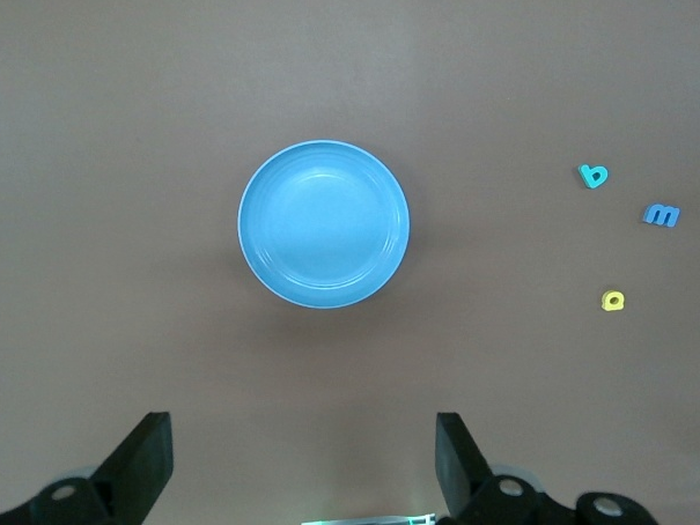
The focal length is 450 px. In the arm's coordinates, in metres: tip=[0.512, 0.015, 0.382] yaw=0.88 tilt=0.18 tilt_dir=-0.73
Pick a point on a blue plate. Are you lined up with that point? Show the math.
Blue plate: at (323, 219)
Where the gripper would land: (326, 220)
Gap right in the picture ≈ -0.003 m
Gap up in the picture ≈ 0.001 m
Picture right, in the arm's axes = (cos(yaw), sin(yaw)) = (cos(0.88), sin(0.88)) = (0.637, 0.771)
Picture up, in the arm's axes = (-sin(yaw), cos(yaw)) = (-0.771, 0.637)
Move = gap right * picture right + gap up * picture up = -0.003 * (0.637, 0.771) + 0.001 * (-0.771, 0.637) = (-0.003, -0.002) m
Target = tip + move = (0.512, 0.015) + (-0.003, -0.002) = (0.509, 0.013) m
Length of the move = sqrt((-0.003)^2 + (-0.002)^2) = 0.004 m
Lined up (within 0.02 m)? 0.004 < 0.02, so yes
